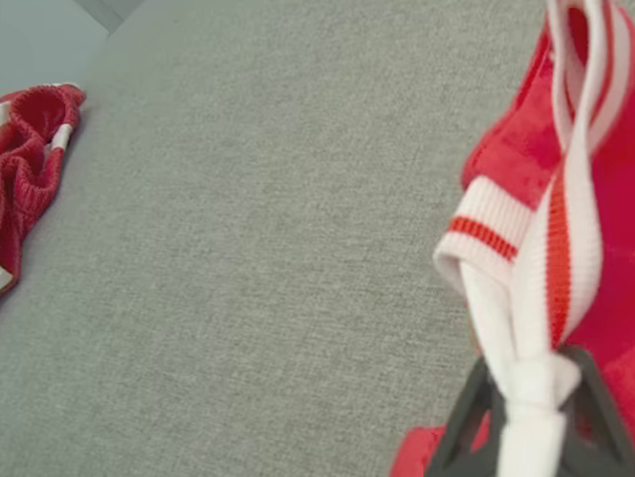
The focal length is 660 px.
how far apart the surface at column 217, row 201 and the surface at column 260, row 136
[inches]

about 1.3 in

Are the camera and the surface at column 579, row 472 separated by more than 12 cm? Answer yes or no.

no

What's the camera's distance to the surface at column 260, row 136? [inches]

about 11.9 in

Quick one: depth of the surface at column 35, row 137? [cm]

about 46.3 cm

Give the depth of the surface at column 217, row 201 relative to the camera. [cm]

about 29.7 cm

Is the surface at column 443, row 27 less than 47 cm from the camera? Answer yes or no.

yes

